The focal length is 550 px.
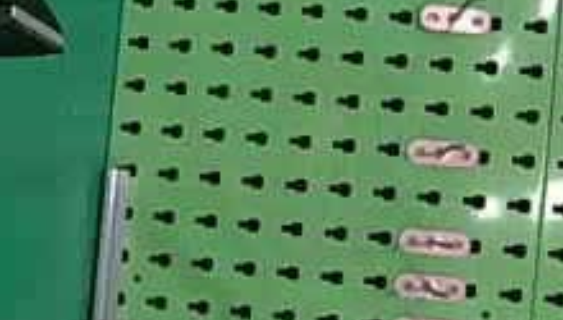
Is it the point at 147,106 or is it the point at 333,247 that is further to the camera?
the point at 147,106

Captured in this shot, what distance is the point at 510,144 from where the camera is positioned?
605 millimetres

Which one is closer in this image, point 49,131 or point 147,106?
point 49,131

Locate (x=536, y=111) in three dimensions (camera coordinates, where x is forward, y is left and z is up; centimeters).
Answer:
(61.0, -28.4, 5.4)

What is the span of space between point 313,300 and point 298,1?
34.1cm

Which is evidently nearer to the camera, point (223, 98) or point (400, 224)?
point (400, 224)

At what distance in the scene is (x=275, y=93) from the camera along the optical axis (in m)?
0.64

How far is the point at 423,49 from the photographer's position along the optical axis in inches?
24.75

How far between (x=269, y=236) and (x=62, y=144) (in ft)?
0.78

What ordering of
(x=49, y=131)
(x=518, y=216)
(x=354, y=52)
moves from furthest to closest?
(x=354, y=52), (x=518, y=216), (x=49, y=131)

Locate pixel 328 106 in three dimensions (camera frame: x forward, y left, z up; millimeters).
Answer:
(634, -54, 59)

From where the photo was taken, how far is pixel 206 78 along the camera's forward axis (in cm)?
65.6

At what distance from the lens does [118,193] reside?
64.1 centimetres

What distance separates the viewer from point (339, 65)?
0.64 meters

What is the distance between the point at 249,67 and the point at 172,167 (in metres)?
0.14

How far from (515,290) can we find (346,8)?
14.61 inches

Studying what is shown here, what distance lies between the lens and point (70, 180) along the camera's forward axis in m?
0.58

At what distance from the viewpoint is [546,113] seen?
60.4 centimetres

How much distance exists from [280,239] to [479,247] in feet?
0.74

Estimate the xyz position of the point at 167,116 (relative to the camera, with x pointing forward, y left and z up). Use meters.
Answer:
(0.656, 0.131, 0.049)

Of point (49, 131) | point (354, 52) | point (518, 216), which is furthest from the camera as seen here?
point (354, 52)

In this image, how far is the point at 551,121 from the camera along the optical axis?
0.60 metres

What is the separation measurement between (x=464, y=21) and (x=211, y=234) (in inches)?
14.64
